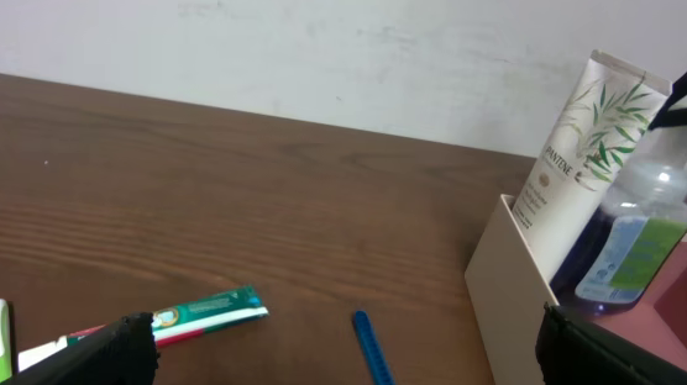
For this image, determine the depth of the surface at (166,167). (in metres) 0.44 metres
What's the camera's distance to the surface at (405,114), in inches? 24 inches
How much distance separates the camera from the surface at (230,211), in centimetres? 39 centimetres
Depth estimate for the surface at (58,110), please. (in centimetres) 50 centimetres
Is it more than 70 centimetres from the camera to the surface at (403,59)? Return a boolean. False
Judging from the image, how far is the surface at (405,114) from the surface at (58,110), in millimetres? 466 millimetres
